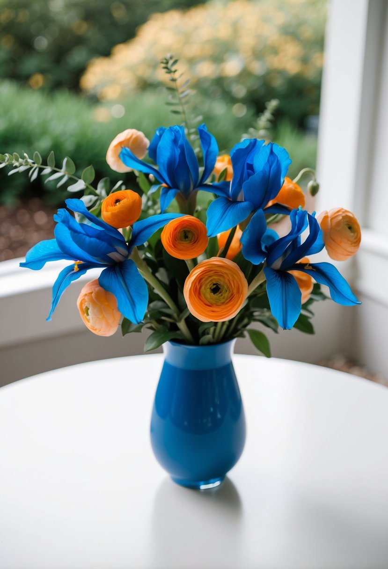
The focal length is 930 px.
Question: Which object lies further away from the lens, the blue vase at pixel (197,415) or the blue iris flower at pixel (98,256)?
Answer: The blue vase is the farther one.

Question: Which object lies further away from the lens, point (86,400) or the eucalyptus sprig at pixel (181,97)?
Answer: Point (86,400) is the farther one.

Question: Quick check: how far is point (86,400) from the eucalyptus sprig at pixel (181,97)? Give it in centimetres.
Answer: About 55.5 cm apart.

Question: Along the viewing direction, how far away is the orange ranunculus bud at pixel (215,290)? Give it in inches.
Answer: Looks like 44.4 in.

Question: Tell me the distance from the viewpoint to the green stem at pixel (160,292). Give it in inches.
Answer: Approximately 47.5 in.

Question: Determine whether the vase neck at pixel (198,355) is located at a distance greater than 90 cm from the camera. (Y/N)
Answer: Y

